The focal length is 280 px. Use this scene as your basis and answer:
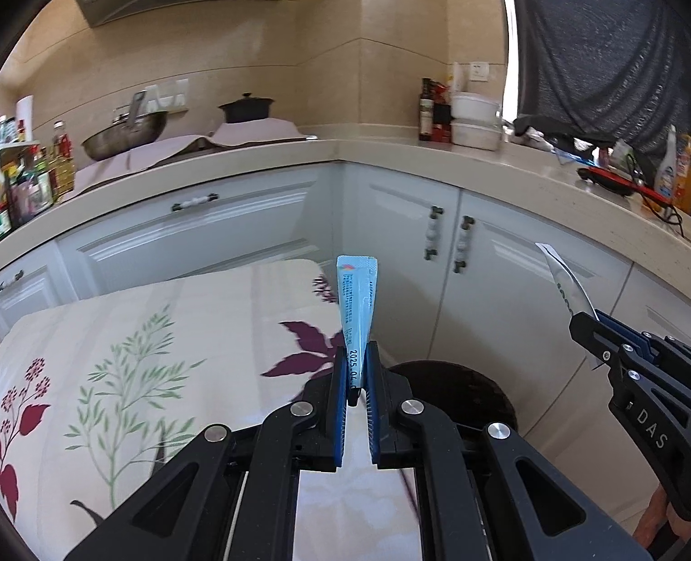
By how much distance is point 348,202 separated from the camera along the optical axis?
2.578 ft

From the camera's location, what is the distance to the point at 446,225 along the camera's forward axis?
52.3cm

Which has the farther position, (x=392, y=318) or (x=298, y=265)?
(x=392, y=318)

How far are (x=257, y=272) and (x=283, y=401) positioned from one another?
0.804ft

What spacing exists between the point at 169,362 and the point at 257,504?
11.28 inches

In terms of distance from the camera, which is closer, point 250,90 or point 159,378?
point 159,378

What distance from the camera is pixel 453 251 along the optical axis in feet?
1.752

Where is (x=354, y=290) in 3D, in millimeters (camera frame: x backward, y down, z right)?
(-142, 5, 5)

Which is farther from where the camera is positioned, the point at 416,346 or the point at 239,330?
the point at 416,346

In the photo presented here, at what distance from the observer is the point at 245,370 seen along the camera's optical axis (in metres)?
0.258

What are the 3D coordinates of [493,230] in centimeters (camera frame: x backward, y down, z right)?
(-44.1, -9.0, 26.3)

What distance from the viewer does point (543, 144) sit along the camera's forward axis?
0.671 meters

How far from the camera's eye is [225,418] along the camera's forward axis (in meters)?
0.208

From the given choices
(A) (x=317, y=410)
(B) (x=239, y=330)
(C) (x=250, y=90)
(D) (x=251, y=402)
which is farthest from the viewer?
(C) (x=250, y=90)

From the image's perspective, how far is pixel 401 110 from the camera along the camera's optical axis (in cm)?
84.1

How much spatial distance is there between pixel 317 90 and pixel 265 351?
1.041 metres

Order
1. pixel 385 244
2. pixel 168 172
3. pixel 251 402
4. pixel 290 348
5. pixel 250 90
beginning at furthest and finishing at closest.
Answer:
pixel 250 90
pixel 385 244
pixel 168 172
pixel 290 348
pixel 251 402

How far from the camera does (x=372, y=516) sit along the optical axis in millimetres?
139

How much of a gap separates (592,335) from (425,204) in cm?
48.7

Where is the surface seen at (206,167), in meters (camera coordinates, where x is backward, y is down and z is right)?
(-0.537, -0.256, -0.316)

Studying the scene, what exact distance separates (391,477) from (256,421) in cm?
12.0

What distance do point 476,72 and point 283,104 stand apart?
2.708 ft

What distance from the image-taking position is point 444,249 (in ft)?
1.800
